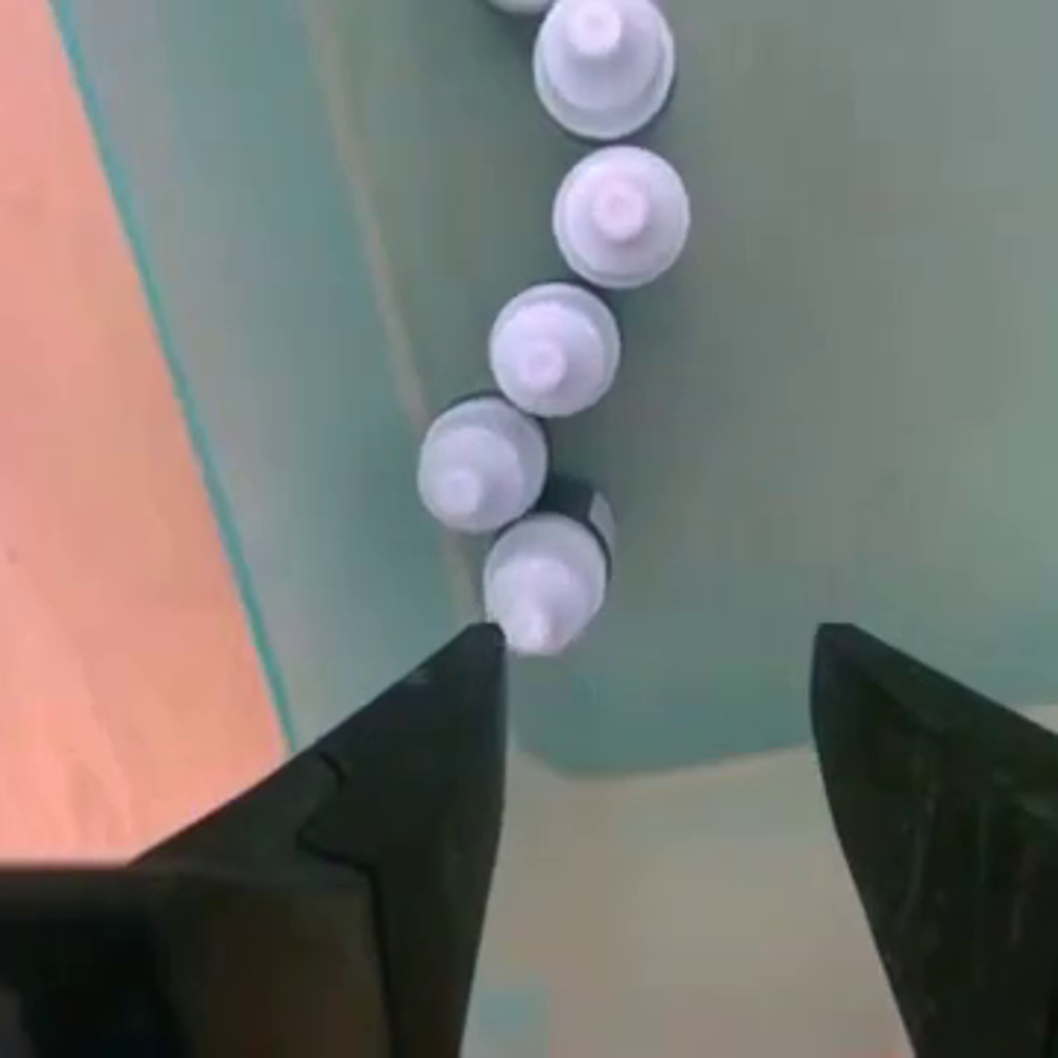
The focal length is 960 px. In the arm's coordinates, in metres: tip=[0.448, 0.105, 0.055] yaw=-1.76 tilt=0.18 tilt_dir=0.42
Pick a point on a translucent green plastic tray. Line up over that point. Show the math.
Translucent green plastic tray: at (1044, 351)
Going straight down, the gripper lands at: (665, 564)
Error right in the picture ≈ 0.060 m
Error up in the picture ≈ 0.038 m
Picture right, in the arm's axes = (cos(yaw), sin(yaw)) = (cos(-1.76), sin(-1.76)) = (-0.188, -0.982)
Picture up, in the arm's axes = (-sin(yaw), cos(yaw)) = (0.982, -0.188)
Move = error right × picture right + error up × picture up = 0.060 × (-0.188, -0.982) + 0.038 × (0.982, -0.188) = (0.026, -0.066) m
New position = tip + move = (0.448, 0.105) + (0.026, -0.066) = (0.474, 0.039) m
Length of the move = √(0.026² + (-0.066)²) = 0.071 m
Lined up to begin with (within 0.02 m)? 0.071 ≥ 0.02, so no
